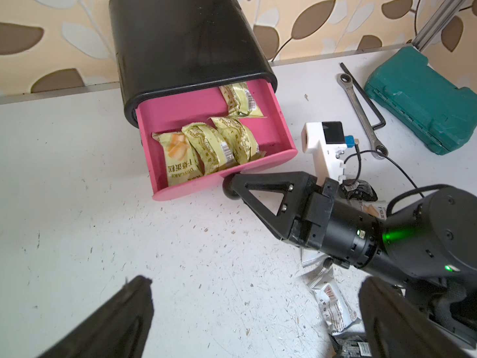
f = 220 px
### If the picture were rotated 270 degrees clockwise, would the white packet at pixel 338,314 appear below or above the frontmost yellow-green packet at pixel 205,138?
above

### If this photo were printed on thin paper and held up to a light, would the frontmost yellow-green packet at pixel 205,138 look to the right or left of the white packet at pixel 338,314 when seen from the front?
left

